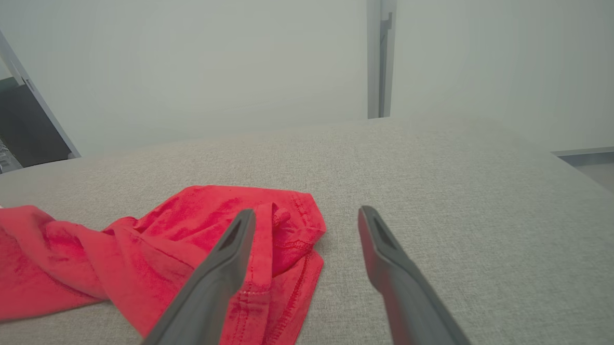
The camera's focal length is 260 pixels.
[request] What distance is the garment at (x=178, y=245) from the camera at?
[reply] I'd estimate 17 centimetres.
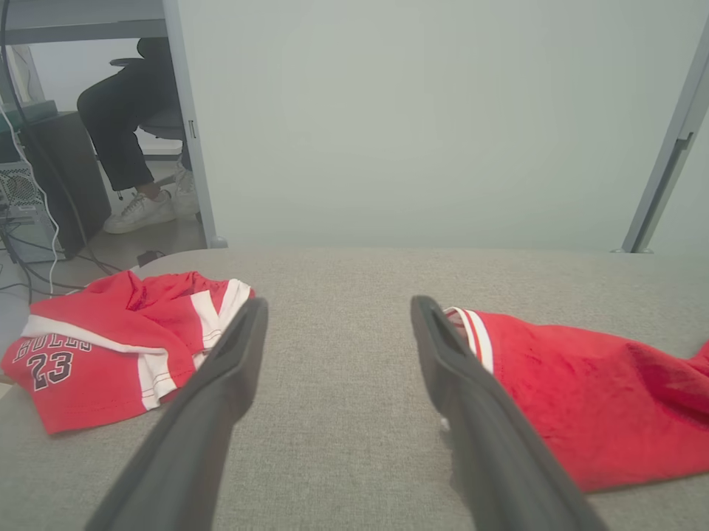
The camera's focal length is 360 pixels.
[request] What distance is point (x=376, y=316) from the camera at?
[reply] I'd estimate 37 centimetres.
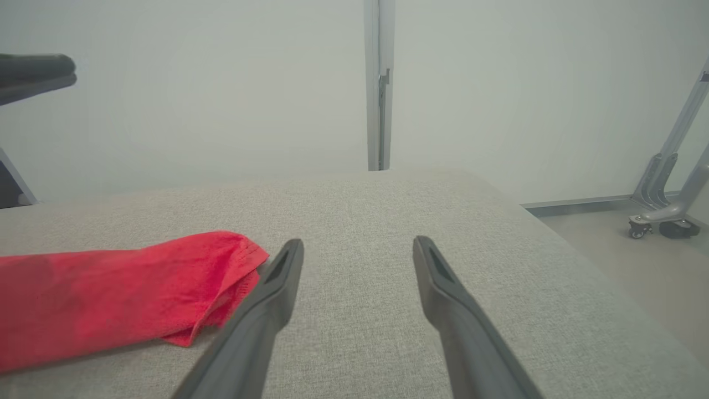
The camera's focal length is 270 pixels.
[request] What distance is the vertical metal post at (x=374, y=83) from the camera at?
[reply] I'd estimate 68 centimetres.
